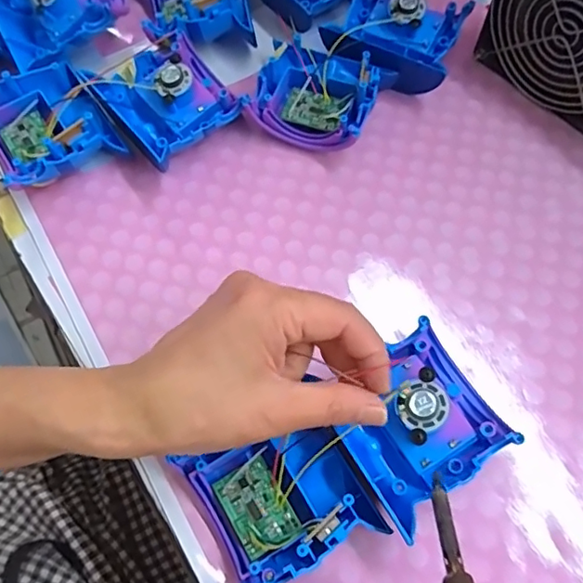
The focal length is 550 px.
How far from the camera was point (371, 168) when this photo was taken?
0.39 meters

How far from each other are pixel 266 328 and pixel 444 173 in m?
0.22

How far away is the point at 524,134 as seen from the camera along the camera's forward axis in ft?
1.32

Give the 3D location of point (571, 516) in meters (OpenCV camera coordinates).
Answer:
(0.151, 0.121, 0.296)

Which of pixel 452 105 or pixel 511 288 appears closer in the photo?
pixel 511 288

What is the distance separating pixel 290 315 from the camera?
228mm

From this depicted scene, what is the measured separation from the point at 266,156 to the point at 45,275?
0.17m

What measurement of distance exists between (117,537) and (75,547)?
31 millimetres

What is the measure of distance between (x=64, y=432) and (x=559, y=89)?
0.38m

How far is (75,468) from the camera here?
475 mm

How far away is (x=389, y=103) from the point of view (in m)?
0.41

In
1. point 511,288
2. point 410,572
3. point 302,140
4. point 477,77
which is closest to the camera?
point 410,572

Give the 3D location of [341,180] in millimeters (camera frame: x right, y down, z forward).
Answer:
(35, -78, 388)

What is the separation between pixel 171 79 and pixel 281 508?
0.909 feet

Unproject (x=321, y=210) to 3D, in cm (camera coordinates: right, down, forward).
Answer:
(2.1, -5.5, 37.6)

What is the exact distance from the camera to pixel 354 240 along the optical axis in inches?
14.46

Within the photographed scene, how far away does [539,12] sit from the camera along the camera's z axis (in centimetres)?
36.6

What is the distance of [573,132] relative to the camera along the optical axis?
0.40m

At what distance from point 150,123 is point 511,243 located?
26.1 cm

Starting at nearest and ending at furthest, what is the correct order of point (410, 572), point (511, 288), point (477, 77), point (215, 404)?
point (215, 404)
point (410, 572)
point (511, 288)
point (477, 77)

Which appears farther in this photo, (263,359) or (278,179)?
(278,179)

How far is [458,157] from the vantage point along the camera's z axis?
39.2 cm
